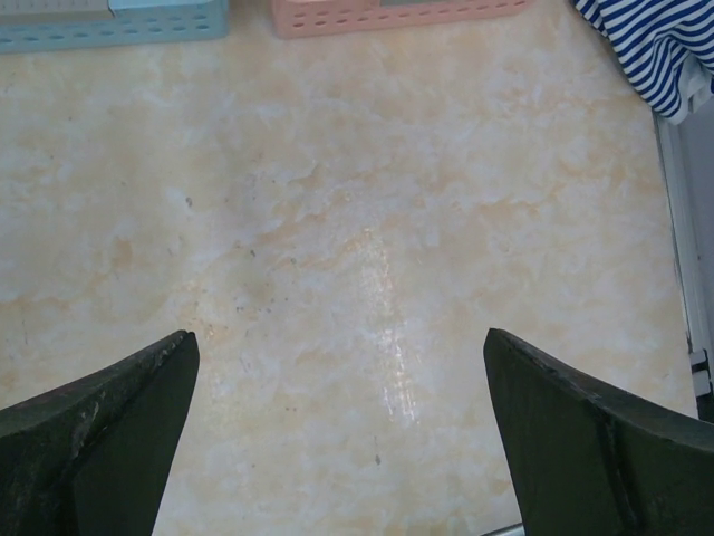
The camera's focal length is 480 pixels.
Question: What distance is the striped cloth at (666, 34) from the camera at?
Answer: 0.367 m

Question: Which way should I jog the tool to line it up with the striped cloth, left or right?
Answer: Right

